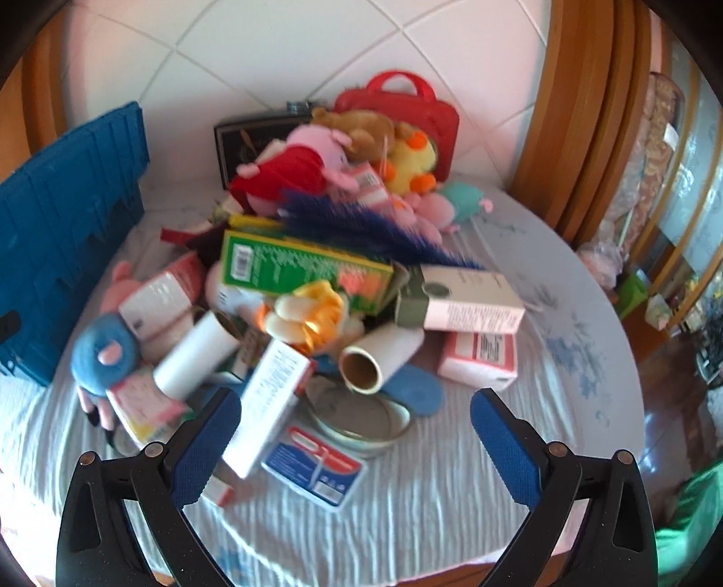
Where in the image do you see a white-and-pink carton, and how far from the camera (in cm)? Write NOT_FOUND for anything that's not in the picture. 479,360, 28.2 cm
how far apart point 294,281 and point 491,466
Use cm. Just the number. 28.9
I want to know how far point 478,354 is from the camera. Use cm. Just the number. 28.6
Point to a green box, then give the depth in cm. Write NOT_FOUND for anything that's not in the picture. 307,271, 25.0 cm
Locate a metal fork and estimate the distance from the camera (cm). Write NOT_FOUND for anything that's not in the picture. NOT_FOUND
